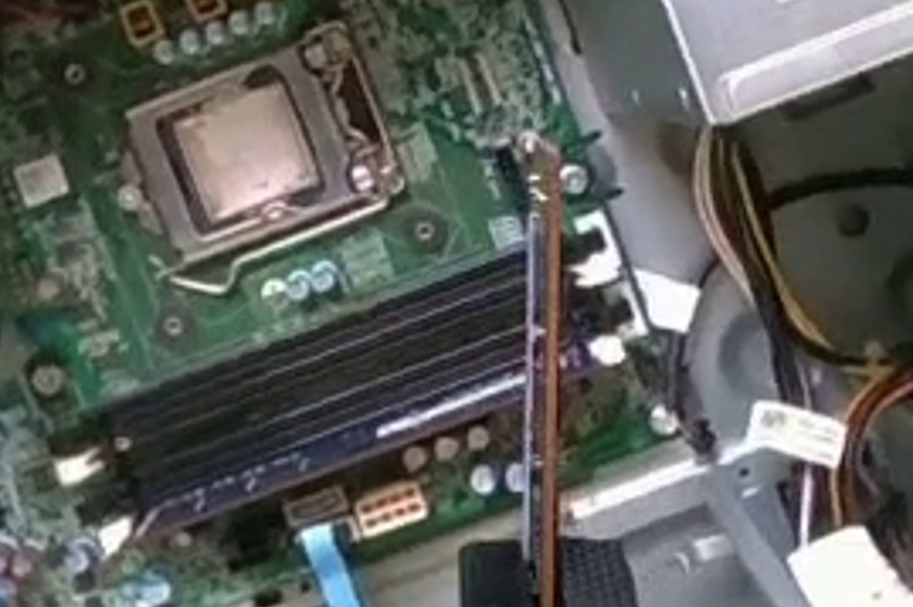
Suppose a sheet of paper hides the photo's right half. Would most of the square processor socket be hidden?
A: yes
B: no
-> B
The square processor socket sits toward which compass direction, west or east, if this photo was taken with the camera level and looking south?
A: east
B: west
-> A
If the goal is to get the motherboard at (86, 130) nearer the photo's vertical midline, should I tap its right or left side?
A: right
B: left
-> B
